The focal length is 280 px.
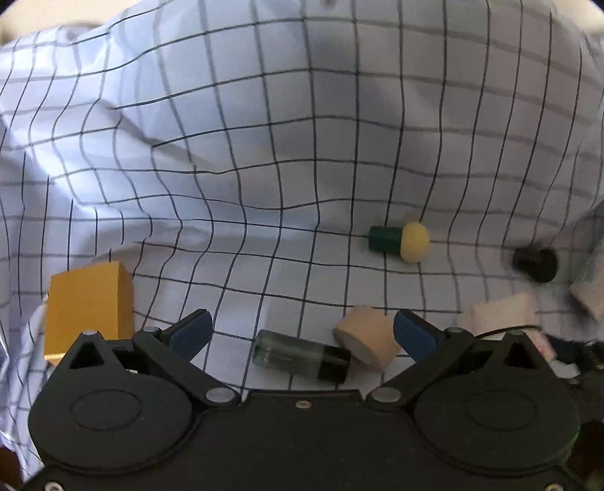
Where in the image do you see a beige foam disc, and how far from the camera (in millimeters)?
[368,336], 165 millimeters

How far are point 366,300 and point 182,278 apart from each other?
0.520 feet

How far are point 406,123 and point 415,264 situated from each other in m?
0.12

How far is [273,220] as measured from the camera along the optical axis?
24.7cm

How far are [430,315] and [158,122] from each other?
10.17 inches

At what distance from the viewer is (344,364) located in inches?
6.69

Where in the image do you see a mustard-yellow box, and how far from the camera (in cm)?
[89, 306], 17.1 cm

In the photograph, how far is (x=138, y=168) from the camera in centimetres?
18.8

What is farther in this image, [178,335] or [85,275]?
[85,275]

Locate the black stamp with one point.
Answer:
(536, 264)

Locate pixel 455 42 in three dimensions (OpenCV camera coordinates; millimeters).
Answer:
(104, -141, 135)

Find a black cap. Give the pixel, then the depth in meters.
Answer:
(334, 364), 0.171 meters

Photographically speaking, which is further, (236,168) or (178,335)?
(236,168)

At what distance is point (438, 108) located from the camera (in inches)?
6.76

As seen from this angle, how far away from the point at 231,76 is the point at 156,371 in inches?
6.96

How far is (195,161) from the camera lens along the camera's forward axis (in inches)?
7.75

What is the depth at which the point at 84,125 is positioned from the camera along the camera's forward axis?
15.8cm

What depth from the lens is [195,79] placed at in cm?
15.8

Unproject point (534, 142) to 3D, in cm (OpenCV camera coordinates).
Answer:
(19.6, -8.8, 16.8)

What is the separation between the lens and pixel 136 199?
21.7 cm

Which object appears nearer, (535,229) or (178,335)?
(178,335)
